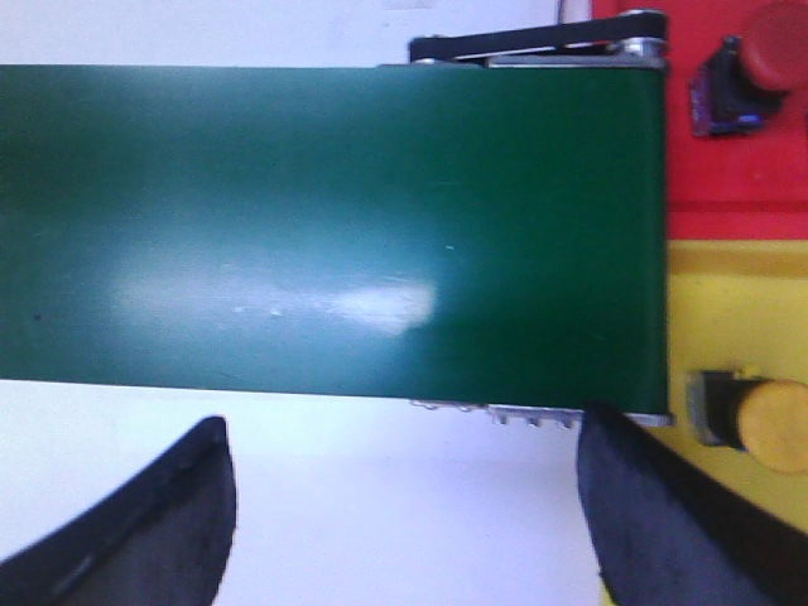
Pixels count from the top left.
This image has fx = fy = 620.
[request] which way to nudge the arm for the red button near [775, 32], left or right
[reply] right
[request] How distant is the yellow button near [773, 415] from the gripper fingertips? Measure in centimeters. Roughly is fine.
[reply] 20
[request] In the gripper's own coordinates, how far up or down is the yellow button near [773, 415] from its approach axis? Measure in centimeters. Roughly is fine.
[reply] 7 down
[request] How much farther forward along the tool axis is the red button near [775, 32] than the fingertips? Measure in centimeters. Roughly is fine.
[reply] 19
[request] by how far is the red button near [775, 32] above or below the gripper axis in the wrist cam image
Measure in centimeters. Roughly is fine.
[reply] 8 up
